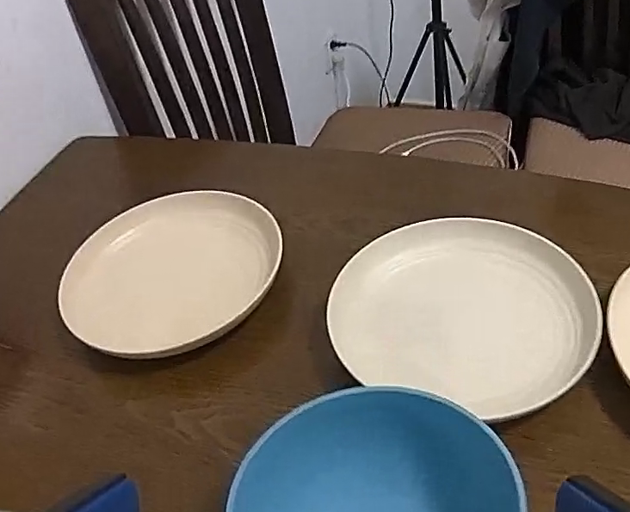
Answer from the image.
In the comparison between the surface at column 582, row 200 and the surface at column 256, row 57, the closer to the camera is the surface at column 582, row 200.
From where the picture was taken, the surface at column 273, row 151 is about 68.9 centimeters away.
By my estimate, the surface at column 269, row 117 is 121.0 centimeters from the camera.
The camera is separated from the surface at column 589, row 146 by 108.0 centimeters.
Looking through the camera, the surface at column 169, row 375 is about 47.0 centimeters away.
In this image, the depth of the surface at column 1, row 305 is roughly 56.5 centimeters.
